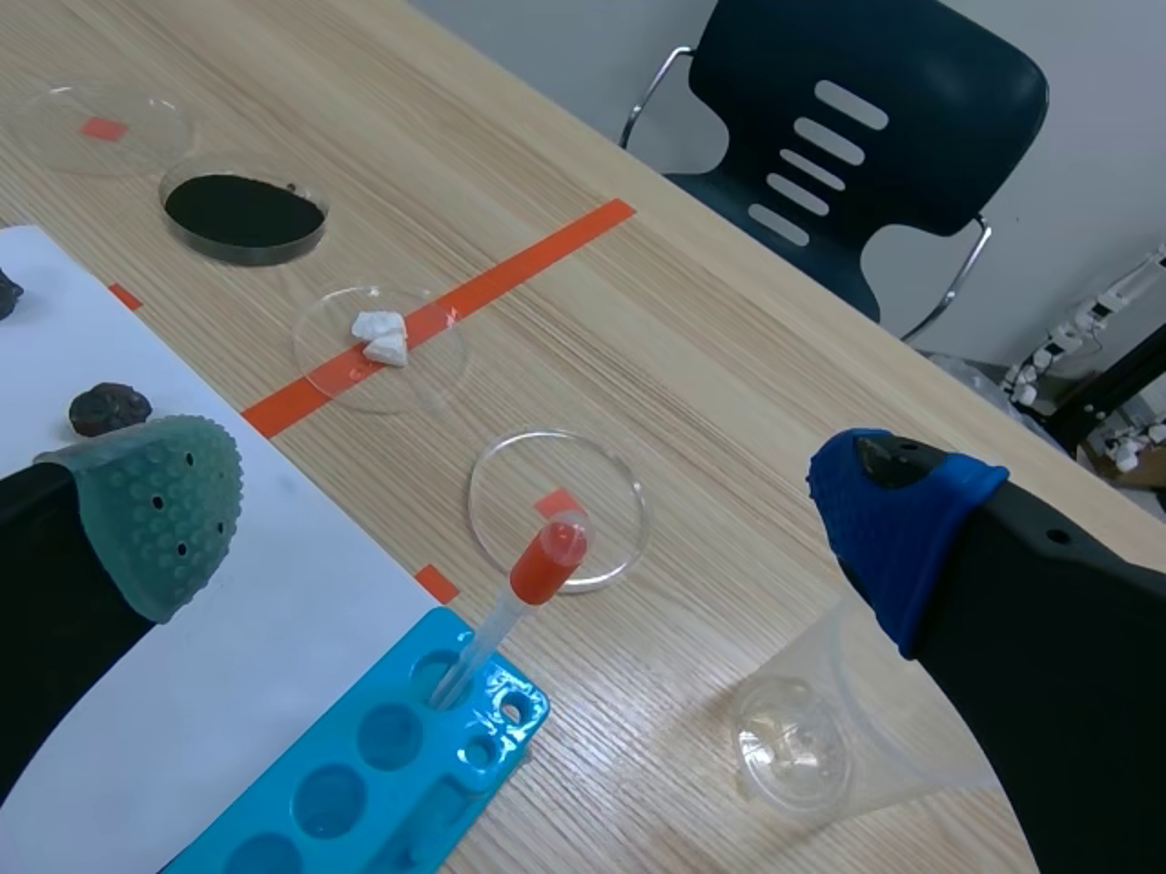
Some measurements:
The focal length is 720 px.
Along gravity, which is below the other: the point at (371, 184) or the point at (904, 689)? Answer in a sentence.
The point at (371, 184) is lower.
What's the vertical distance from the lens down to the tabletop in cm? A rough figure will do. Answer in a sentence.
The camera is at 29 centimetres.
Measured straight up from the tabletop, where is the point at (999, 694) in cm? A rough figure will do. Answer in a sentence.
Its height is 23 centimetres.
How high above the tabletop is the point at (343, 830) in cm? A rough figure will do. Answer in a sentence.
Its height is 7 centimetres.
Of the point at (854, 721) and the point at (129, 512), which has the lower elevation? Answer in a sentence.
The point at (854, 721) is lower.
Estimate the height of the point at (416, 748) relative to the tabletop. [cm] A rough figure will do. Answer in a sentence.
Its height is 7 centimetres.
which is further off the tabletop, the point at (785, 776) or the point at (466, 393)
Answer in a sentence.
The point at (785, 776) is higher.
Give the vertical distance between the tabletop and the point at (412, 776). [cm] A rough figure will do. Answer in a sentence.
Its height is 7 centimetres.
